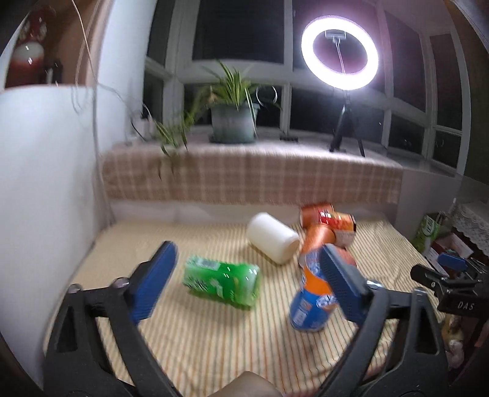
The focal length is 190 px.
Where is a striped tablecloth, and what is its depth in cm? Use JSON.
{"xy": [214, 336], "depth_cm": 20.7}
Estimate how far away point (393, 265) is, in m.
0.316
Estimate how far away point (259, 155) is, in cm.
43.6
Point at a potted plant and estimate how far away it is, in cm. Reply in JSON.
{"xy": [234, 119], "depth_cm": 49.0}
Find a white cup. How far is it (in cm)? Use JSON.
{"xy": [273, 238], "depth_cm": 34.4}
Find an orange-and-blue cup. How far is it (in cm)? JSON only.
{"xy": [312, 299], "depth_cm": 19.0}
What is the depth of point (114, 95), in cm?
42.8
